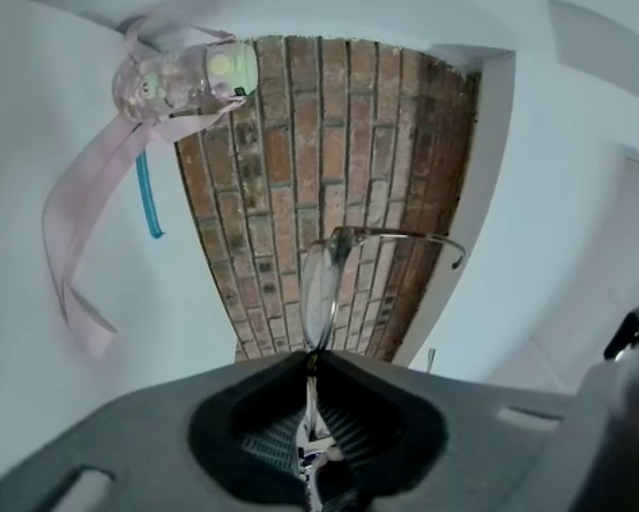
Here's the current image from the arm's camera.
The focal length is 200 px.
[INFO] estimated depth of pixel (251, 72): 19.2 cm.
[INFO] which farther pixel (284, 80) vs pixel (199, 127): Pixel (284, 80).
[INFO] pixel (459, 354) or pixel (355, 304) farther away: Pixel (459, 354).
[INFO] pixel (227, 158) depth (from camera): 36.8 cm.
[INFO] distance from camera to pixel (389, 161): 44.5 cm.
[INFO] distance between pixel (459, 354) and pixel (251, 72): 122.2 cm.
